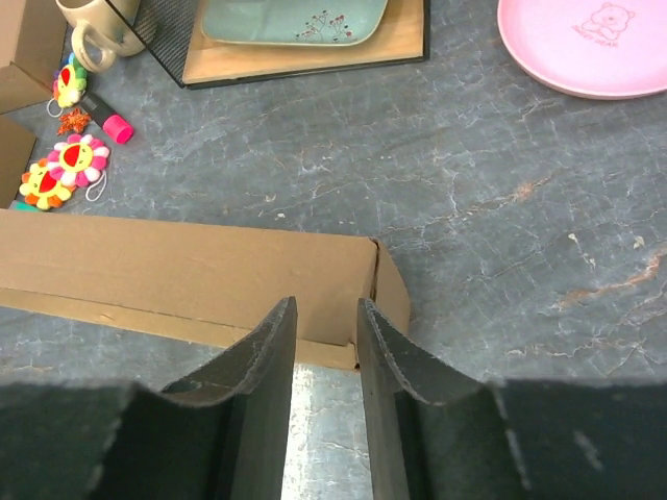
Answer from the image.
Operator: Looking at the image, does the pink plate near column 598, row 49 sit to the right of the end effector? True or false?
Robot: True.
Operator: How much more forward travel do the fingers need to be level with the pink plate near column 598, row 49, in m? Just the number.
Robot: 0.303
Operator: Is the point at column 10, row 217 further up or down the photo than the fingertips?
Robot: Up.
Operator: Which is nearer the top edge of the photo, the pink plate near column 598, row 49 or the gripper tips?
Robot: The pink plate near column 598, row 49.
